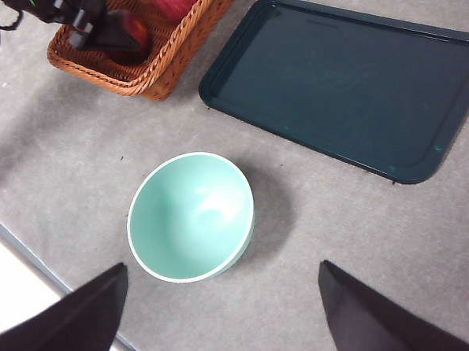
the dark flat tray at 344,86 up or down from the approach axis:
up
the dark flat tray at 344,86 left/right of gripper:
right
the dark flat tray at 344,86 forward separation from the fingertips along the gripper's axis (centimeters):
27.3
